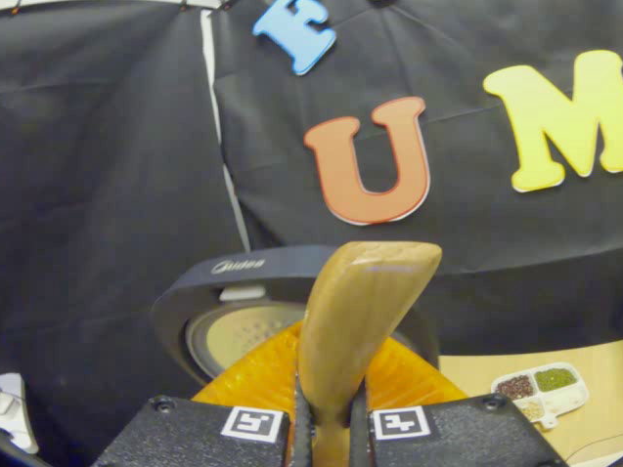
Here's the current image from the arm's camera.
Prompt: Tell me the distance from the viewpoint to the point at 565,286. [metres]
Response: Approx. 0.490 metres

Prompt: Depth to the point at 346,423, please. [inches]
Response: Approx. 3.5 inches

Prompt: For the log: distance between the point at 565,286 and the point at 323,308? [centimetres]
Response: Approx. 67.4 centimetres

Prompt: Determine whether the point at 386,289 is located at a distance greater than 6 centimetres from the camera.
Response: Yes

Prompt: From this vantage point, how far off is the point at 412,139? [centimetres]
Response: Approx. 65.3 centimetres

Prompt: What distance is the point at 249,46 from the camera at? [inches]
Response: Approx. 33.2 inches

